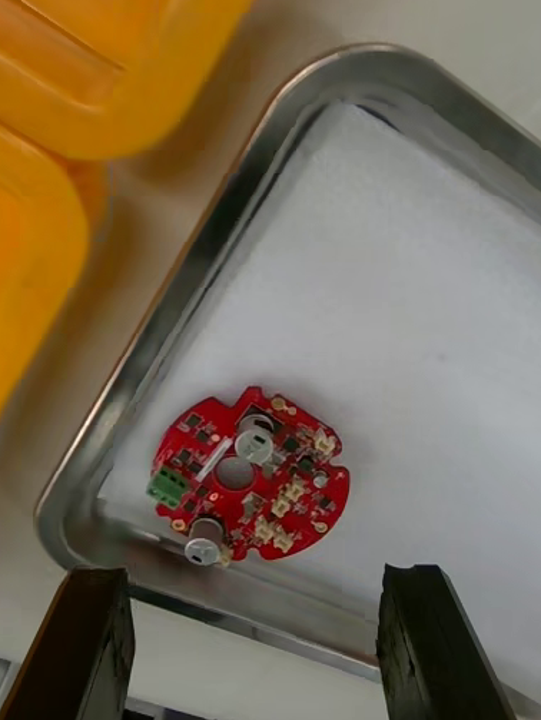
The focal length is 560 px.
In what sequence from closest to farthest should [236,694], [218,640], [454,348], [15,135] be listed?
[15,135]
[454,348]
[218,640]
[236,694]

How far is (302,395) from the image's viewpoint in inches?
10.07

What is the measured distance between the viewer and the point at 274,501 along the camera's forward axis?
0.27 meters

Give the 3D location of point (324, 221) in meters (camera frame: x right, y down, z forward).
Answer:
(0.021, -0.054, 0.217)

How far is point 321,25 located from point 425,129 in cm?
5.2

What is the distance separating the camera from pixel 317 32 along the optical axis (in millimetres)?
189

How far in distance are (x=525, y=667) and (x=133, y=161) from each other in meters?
0.37

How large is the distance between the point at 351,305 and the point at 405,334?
29mm

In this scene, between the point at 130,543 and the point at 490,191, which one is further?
the point at 130,543

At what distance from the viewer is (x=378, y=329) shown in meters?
0.24

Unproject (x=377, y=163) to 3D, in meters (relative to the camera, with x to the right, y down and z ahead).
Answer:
(0.040, -0.074, 0.208)

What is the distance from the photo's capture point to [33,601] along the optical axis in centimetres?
31.2

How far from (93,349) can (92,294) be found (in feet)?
0.09

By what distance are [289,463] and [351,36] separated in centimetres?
17.7

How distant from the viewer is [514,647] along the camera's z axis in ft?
1.18

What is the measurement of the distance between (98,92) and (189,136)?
0.223 ft

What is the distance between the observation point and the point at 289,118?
0.17m

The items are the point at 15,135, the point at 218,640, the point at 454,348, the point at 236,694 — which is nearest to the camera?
the point at 15,135

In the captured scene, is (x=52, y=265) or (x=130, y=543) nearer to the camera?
(x=52, y=265)

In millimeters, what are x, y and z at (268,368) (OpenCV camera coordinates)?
(-1, 3, 247)

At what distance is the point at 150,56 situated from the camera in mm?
129

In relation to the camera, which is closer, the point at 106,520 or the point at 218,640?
the point at 106,520

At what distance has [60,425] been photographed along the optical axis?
259 mm
